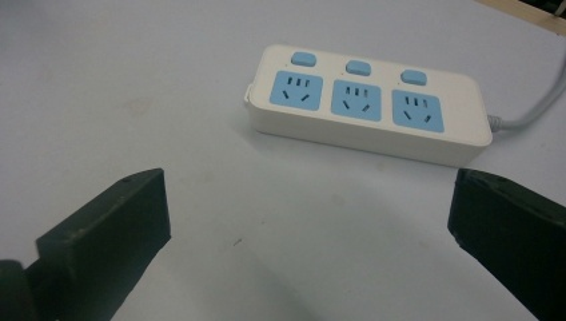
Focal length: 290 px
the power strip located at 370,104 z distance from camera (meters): 0.202
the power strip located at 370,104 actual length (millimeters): 168
